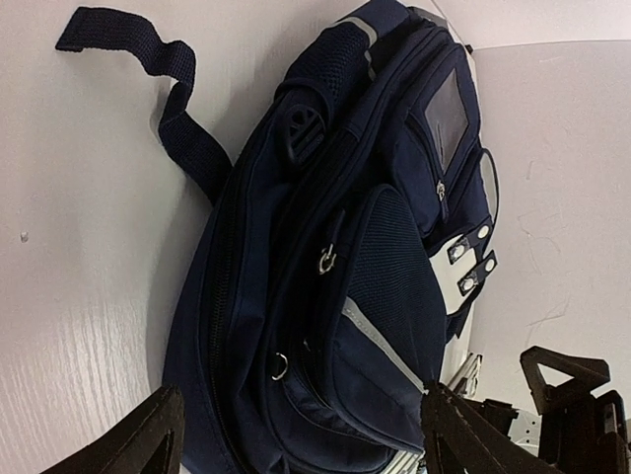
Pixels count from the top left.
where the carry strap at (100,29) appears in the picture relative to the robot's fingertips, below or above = above
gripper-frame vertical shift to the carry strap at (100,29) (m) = 0.12 up
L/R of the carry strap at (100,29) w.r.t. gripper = left
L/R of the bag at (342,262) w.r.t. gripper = right
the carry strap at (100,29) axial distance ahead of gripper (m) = 0.08
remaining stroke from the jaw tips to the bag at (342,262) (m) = 0.08
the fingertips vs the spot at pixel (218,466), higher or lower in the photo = higher
